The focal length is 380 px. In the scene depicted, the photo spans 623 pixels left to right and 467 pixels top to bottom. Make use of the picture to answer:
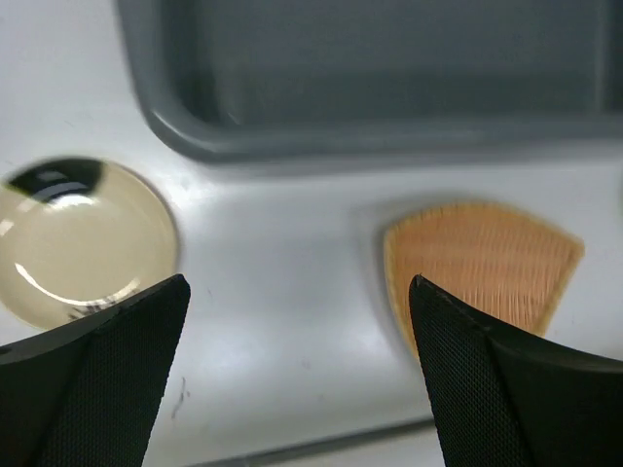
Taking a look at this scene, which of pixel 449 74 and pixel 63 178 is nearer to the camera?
pixel 63 178

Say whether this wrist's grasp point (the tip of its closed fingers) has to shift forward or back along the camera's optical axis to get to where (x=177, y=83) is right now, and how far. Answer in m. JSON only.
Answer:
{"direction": "forward", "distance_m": 0.068}

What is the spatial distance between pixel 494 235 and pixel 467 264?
0.133 feet

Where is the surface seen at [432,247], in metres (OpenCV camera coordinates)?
(0.121, 0.011, 0.383)

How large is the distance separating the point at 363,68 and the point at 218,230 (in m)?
0.209

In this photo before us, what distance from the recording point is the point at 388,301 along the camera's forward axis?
399mm

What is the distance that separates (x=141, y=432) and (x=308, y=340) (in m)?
0.281

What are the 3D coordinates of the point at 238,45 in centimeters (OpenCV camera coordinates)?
(-6.6, -17.3, 34.2)

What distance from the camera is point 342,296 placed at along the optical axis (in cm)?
38.7

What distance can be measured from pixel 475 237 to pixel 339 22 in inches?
9.91

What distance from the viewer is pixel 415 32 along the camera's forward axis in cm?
37.9

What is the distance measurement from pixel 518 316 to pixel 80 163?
1.495ft

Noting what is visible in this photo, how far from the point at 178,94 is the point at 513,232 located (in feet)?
1.149

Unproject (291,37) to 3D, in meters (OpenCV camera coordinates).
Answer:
(-0.019, -0.185, 0.352)

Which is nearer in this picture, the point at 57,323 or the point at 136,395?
the point at 136,395

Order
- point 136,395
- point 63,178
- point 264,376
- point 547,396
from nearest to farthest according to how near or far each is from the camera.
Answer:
point 547,396 → point 136,395 → point 63,178 → point 264,376

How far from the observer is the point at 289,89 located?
35.6cm

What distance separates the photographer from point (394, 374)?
16.06 inches

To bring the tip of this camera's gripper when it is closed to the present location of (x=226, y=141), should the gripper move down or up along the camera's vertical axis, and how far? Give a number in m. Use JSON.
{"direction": "up", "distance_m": 0.069}

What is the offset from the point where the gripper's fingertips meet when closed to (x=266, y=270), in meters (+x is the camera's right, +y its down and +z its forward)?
(-0.037, 0.016, 0.218)

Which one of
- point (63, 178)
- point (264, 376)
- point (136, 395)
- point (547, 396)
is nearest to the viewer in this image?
point (547, 396)

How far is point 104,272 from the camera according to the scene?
33.4 cm

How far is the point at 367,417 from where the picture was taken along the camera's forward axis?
1.328 feet

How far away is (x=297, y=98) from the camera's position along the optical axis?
1.176 ft

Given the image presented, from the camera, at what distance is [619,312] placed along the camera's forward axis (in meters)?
0.475

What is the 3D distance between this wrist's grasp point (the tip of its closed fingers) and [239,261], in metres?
0.220
